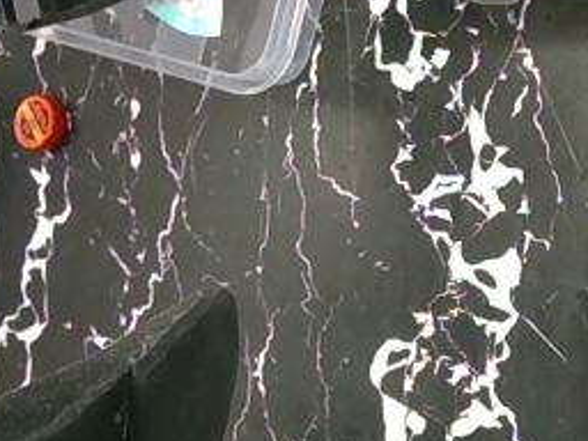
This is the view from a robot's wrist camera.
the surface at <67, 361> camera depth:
17 in
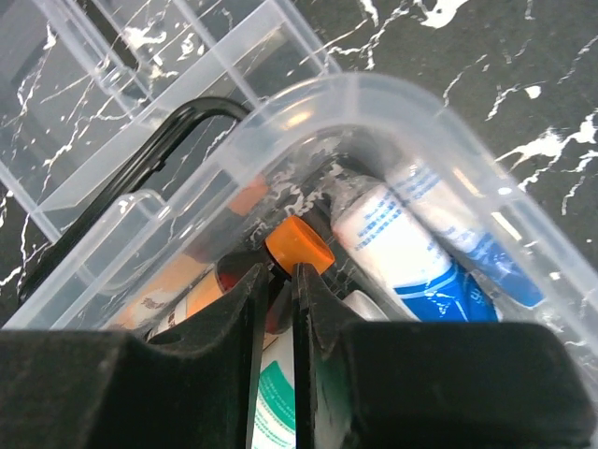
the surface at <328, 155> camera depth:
7 in
